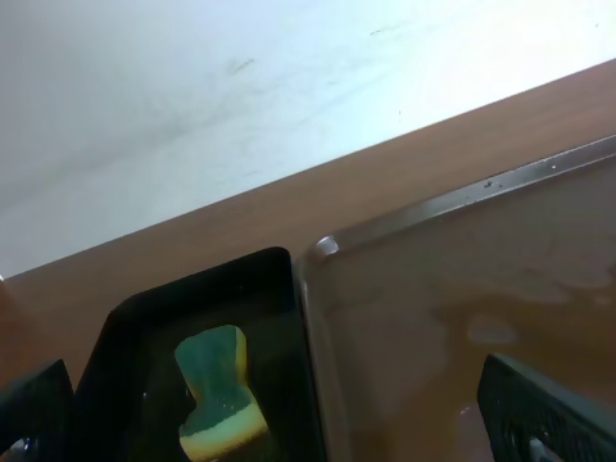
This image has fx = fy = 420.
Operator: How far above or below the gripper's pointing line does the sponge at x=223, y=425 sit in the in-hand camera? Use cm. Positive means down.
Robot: 15.7
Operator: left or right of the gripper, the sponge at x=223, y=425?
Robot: left
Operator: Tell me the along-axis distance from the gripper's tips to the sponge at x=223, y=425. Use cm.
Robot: 11.4
